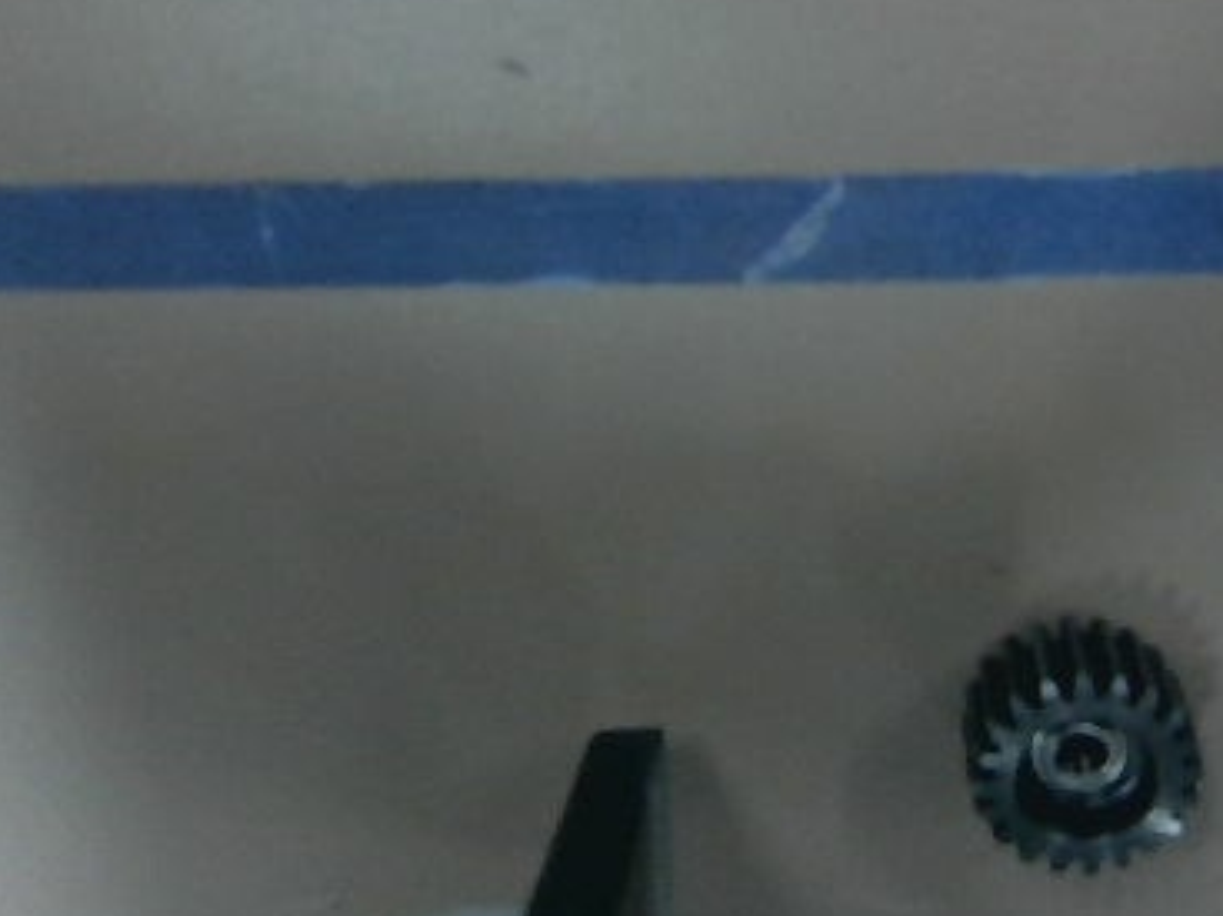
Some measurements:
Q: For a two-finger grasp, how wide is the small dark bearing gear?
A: 2.2 cm
